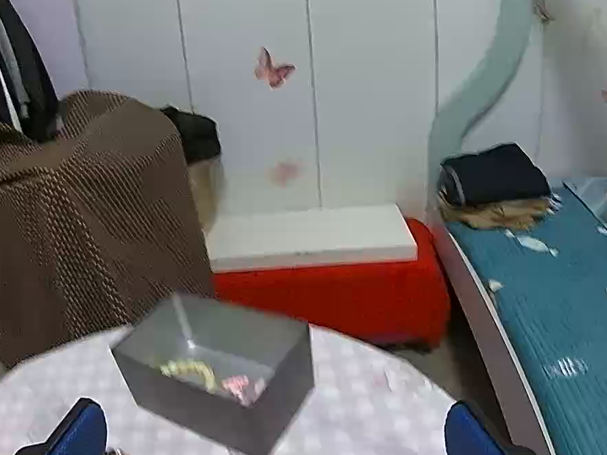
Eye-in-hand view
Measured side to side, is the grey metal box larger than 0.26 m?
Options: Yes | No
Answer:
No
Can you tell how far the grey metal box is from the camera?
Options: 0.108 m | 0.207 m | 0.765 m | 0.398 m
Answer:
0.398 m
